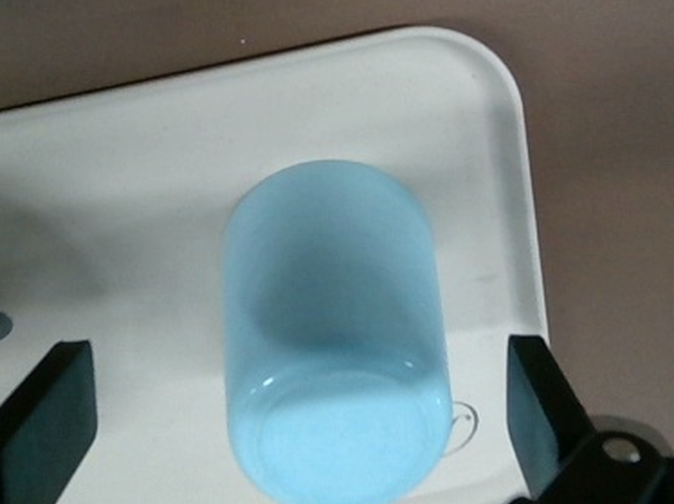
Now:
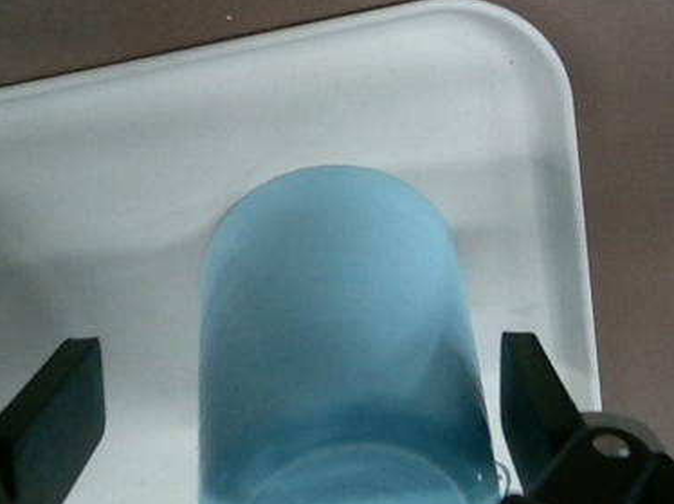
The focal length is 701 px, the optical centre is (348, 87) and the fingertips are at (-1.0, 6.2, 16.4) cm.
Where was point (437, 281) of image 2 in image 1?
[410, 252]
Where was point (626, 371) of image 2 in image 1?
[572, 327]
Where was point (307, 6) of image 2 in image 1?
[305, 31]
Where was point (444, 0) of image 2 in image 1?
[417, 29]
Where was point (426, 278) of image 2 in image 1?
[401, 249]
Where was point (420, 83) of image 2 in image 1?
[399, 94]
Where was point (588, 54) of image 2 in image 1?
[537, 69]
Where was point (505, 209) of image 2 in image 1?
[470, 194]
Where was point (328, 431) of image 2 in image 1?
[322, 363]
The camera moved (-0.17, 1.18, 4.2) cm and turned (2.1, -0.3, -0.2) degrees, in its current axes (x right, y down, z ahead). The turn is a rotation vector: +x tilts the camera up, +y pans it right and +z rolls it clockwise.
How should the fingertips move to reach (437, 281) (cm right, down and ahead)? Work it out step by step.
Same point in image 1: (410, 252)
Lens distortion: small
Without the rotation = (410, 252) rotated by (-2.1, 0.3, 0.2) degrees = (414, 280)
Parallax in x = 414 - 437 = -23 px
Pixels from centre = 414 - 348 = 66 px
Depth = (focal length · move right - pixels from centre · move ahead) / parallax = (701 · (-0.17) - 66 · 4.2) / (-23) = (-119.17 - 277.2) / (-23) = -396.37 / (-23) = 17.2 cm
Right of the camera = (x - centre x) · depth / focal length = (437 - 348) · 17.2 / 701 = 2.2 cm
Down from the camera = (y - centre y) · depth / focal length = (281 - 87) · 17.2 / 701 = 4.8 cm
From the fingertips = (right, down, depth) - fingertips = (2.2, 4.8, 17.2) - (-1.0, 6.2, 16.4) = (3.2, -1.4, 0.8) cm
Between the fingers? maybe
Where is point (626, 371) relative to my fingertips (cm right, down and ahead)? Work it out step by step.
Same point in image 1: (572, 327)
Lens distortion: small
Without the rotation = (572, 327) rotated by (-2.1, 0.3, 0.2) degrees = (578, 357)
Parallax in x = 578 - 626 = -48 px
Pixels from centre = 578 - 348 = 230 px
Depth = (focal length · move right - pixels from centre · move ahead) / parallax = (701 · (-0.17) - 230 · 4.2) / (-48) = (-119.17 - 966) / (-48) = -1085.17 / (-48) = 22.6 cm
Right of the camera = (x - centre x) · depth / focal length = (626 - 348) · 22.6 / 701 = 9.0 cm
Down from the camera = (y - centre y) · depth / focal length = (371 - 87) · 22.6 / 701 = 9.2 cm
From the fingertips = (right, down, depth) - fingertips = (9.0, 9.2, 22.6) - (-1.0, 6.2, 16.4) = (10.0, 3.0, 6.2) cm
Between the fingers? no
